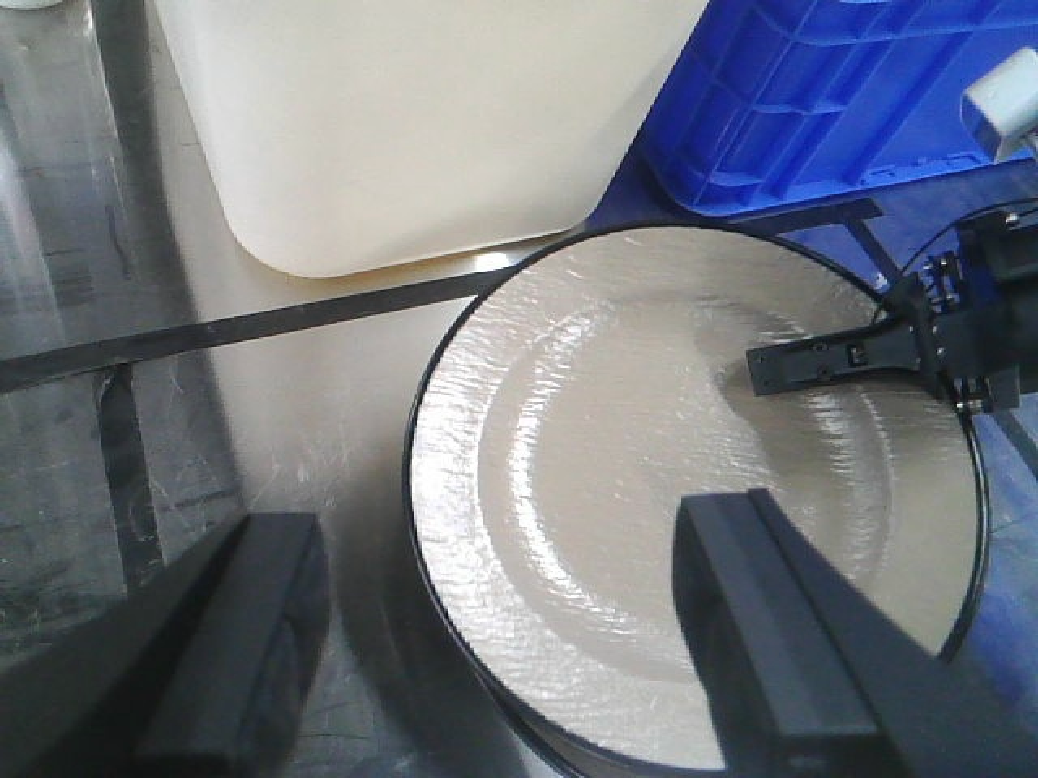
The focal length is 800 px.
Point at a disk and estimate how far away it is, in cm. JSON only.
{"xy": [649, 470], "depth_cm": 34.8}
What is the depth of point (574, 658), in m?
0.297
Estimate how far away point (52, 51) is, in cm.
49.9
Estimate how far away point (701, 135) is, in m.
0.484
